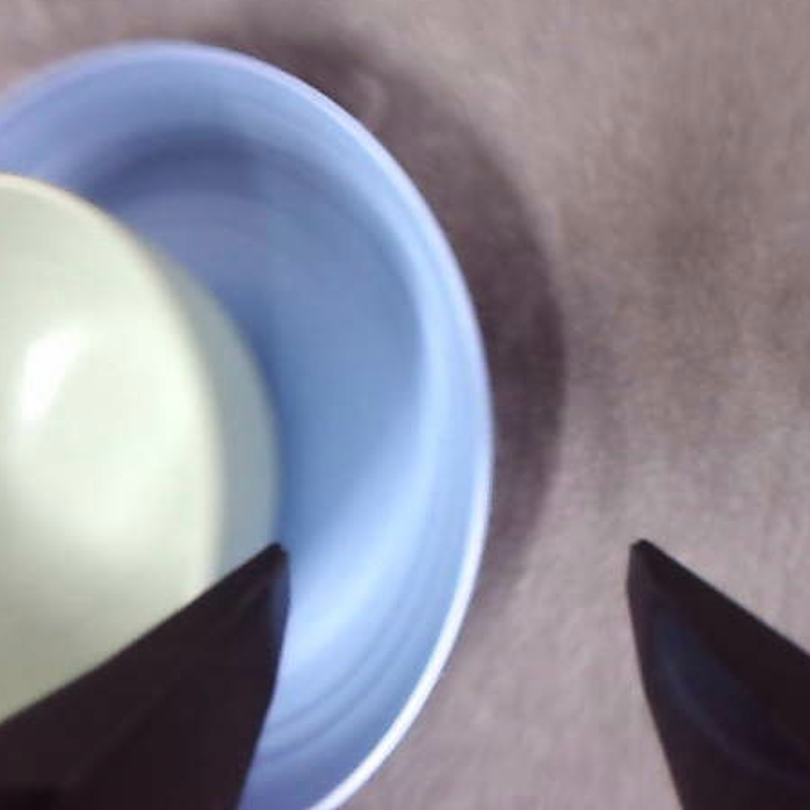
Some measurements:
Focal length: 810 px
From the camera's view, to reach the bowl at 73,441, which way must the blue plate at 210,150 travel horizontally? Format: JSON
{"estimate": "left"}
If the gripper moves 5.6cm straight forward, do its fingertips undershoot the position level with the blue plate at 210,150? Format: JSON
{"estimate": true}
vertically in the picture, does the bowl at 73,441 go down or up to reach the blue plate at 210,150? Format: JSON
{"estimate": "up"}
